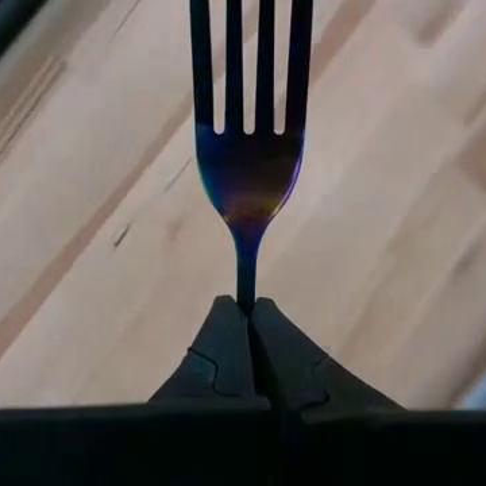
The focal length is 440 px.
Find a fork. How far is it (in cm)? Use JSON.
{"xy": [247, 161], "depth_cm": 10.1}
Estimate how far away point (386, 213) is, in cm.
26.0
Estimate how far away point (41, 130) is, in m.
0.235
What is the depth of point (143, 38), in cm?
24.1
